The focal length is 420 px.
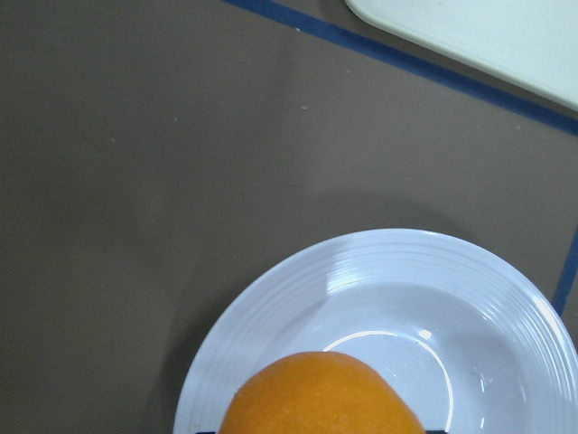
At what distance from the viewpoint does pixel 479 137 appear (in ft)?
0.847

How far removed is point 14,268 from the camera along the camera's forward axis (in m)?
0.237

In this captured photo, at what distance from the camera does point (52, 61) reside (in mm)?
234

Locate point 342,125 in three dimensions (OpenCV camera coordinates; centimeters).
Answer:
(3.2, -5.6, 25.0)

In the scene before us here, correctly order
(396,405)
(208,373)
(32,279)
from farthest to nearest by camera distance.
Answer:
(32,279) → (208,373) → (396,405)

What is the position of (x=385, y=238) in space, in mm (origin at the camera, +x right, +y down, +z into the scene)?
(50, 10, 219)

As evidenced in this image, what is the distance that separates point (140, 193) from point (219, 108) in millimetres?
67

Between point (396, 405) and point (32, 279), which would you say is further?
point (32, 279)

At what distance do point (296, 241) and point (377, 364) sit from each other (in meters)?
0.087

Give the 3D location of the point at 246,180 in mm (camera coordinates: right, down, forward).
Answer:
(-25, -23, 247)

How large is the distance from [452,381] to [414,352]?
3.1 centimetres

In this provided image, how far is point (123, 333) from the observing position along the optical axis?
243 mm

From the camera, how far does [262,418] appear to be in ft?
0.460

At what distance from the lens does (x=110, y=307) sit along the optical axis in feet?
0.794

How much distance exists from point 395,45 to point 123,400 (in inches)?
10.34

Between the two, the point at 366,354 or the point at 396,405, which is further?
the point at 366,354

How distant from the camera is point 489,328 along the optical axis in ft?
0.768

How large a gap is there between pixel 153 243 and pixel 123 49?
0.112 meters

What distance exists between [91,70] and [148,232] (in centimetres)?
9.7

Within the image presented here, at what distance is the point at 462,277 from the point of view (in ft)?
0.739

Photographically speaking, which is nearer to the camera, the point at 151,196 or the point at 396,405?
the point at 396,405

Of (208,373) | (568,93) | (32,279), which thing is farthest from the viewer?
(568,93)

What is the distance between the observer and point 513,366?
0.237 m
